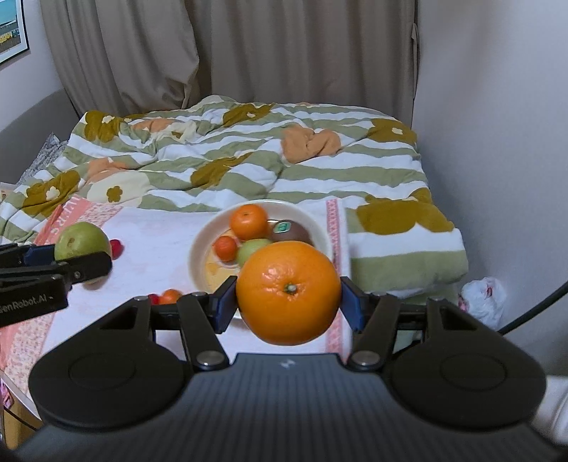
Input: Where along the depth axis is pixel (313, 207), counting from the camera? Tell me briefly.
Output: Maybe 0.464 meters.
Input: Which is closest to the camera between the white bowl at (199, 245) and pixel (92, 273)? Answer in a sentence.
Output: Pixel (92, 273) is the nearer one.
Input: Determine the distance from the point at (291, 231) to the tiny orange fruit at (225, 248). Tell me briefly.
Output: Roughly 0.093 meters.
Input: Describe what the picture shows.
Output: A black robot gripper holds a round orange fruit above a table with a bowl of fruit, with a bed and curtains behind.
Input: Let me know the depth of the white plastic bag at (485, 297). Tell me briefly.
Output: Close to 0.545 meters.
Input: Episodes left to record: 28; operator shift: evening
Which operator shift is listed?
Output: Evening
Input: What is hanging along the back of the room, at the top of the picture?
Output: It is a grey curtain.
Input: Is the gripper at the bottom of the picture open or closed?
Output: Closed around a fruit
